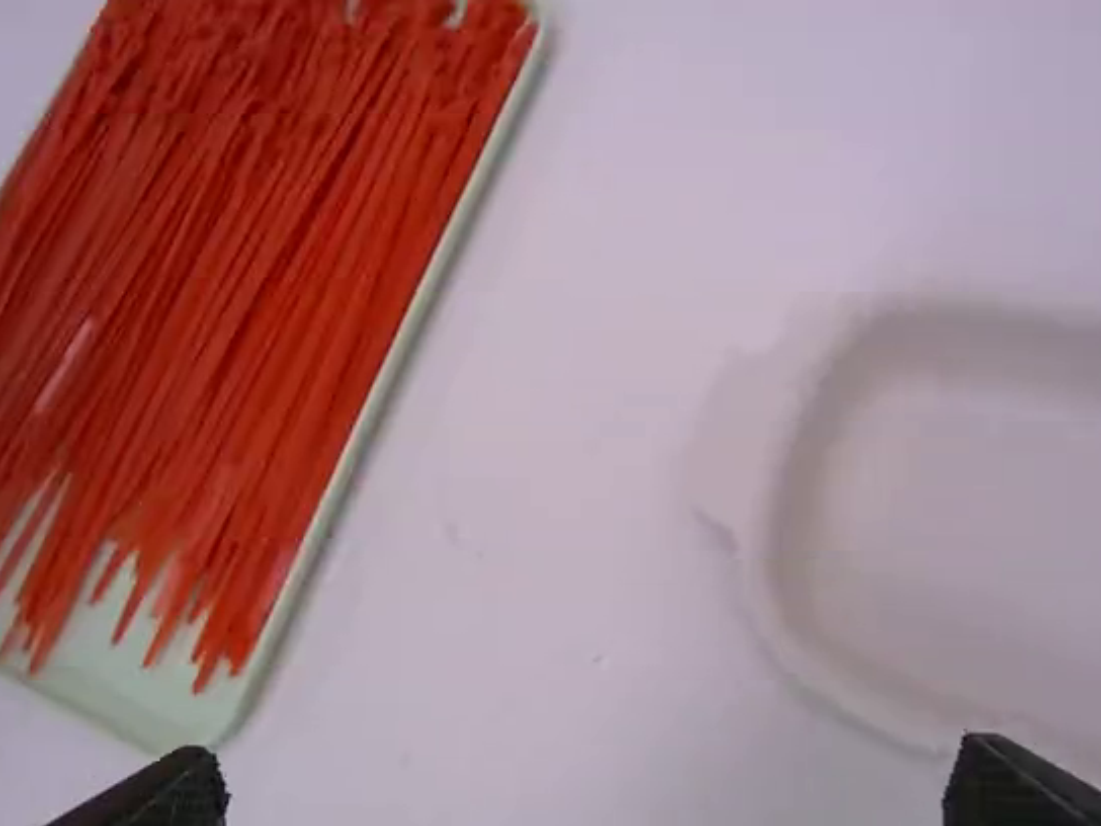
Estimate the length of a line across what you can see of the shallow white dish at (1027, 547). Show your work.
Real span ≈ 14.1 cm
Edge pixels: (931, 749), (1022, 307)
Apparent span = √((1022 - 931)² + (749 - 307)²) = 451 px
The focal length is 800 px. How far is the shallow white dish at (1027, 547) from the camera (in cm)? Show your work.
Distance from the camera = focal length × real span / apparent span = 800 × 14.1 / 451 = 25.0 cm
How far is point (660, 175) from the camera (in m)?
0.336
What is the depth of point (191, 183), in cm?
38.5
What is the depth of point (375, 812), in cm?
29.0
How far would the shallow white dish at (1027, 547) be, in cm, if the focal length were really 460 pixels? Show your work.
Distance from the camera = focal length × real span / apparent span = 460 × 14.1 / 451 = 14.4 cm
